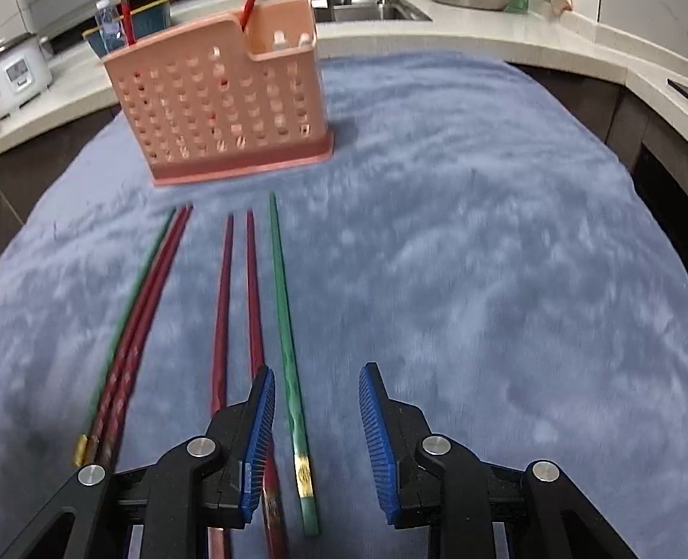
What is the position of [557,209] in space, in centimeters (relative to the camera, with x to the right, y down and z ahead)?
(16.3, -5.3, 24.3)

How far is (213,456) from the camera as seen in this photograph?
0.07 m

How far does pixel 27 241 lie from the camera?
1.010 ft

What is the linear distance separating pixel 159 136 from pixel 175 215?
0.08 metres

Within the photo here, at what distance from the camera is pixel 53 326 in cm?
22.0

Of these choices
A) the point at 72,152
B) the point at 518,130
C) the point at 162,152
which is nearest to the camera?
the point at 162,152

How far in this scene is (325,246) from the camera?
0.798 feet

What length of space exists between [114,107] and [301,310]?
2.098 feet

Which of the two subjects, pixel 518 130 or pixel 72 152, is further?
pixel 72 152

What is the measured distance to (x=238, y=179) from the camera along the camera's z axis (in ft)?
1.01

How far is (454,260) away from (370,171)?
0.11 m

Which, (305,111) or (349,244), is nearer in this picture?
(349,244)

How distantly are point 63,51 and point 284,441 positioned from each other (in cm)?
161.0

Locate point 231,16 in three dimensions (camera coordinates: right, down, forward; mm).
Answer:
(-78, -195, 210)

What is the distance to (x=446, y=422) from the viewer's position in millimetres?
163

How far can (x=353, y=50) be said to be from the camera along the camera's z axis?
501 millimetres

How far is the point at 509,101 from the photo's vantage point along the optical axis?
381mm

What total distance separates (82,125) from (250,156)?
22.27 inches

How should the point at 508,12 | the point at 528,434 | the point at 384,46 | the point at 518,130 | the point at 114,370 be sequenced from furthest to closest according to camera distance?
the point at 508,12
the point at 384,46
the point at 518,130
the point at 114,370
the point at 528,434

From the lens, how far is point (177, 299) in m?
0.23

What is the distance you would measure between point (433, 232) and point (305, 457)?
6.42 inches

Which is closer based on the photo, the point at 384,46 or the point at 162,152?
the point at 162,152

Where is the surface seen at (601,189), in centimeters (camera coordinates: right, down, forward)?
(22.4, -7.8, 25.4)
